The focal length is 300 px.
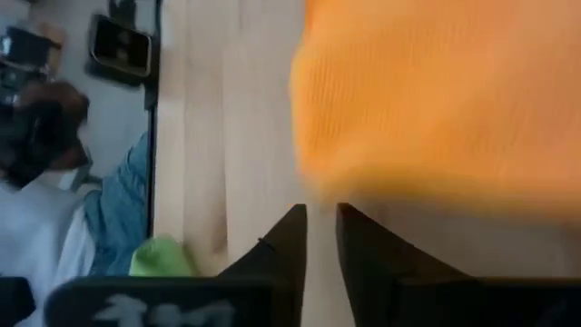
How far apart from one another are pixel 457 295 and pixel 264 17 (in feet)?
0.57

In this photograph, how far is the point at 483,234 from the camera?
0.288 feet

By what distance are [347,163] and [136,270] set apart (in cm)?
13.2

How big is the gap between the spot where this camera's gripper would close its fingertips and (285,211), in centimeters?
3.5

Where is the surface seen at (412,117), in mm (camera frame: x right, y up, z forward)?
(41, 16, 99)

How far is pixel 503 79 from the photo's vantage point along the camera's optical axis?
0.08 metres

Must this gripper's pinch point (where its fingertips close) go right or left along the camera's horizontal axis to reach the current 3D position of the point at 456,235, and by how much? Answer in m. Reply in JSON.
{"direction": "right", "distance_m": 0.041}

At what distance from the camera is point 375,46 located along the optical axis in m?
0.11

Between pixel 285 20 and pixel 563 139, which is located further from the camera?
pixel 285 20

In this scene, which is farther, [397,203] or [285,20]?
[285,20]

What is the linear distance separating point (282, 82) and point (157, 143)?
141 millimetres

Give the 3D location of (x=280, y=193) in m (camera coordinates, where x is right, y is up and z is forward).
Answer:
(-0.006, -0.014, 0.145)

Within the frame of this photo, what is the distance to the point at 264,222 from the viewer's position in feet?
0.49

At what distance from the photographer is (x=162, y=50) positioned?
10.37 inches

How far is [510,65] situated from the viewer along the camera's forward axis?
0.08m

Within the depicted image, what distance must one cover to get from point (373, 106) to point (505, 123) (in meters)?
0.04

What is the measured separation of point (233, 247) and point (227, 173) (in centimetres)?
4.3

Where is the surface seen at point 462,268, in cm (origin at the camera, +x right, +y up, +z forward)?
(5.3, -3.2, 9.0)

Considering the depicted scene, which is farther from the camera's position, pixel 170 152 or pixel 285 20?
pixel 170 152

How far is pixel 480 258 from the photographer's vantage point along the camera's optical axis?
0.287 ft

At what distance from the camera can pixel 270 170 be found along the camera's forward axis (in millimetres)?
151

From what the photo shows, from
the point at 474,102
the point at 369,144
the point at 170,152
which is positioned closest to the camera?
the point at 474,102

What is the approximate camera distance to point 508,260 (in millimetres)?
83

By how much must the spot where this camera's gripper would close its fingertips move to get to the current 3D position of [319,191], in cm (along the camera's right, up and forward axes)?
(0.1, 0.7, 2.0)

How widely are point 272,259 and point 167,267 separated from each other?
12.9 centimetres

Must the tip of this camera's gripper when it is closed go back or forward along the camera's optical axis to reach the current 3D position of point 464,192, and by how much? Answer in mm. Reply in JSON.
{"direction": "back", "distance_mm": 19}

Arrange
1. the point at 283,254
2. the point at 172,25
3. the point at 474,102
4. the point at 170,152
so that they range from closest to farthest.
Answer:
the point at 283,254 < the point at 474,102 < the point at 170,152 < the point at 172,25
